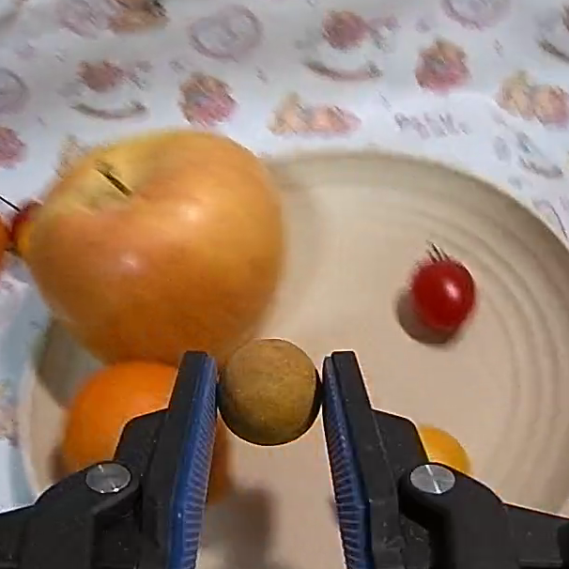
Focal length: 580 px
[request] hey, in this photo is the cherry tomato located at (443, 291) on the left or right side of the large apple?
A. right B. left
[reply] A
[request] To get to the cream plate located at (521, 380), must the large apple move right or left in the picture?
A. right B. left
[reply] A
[request] Is the measured width of the cherry tomato located at (443, 291) above 0.01 m?
A. No B. Yes
[reply] B
[request] If the robot picked up the cream plate located at (521, 380) and carried it over to the large apple, would it move up or down in the image?
A. up B. down
[reply] A
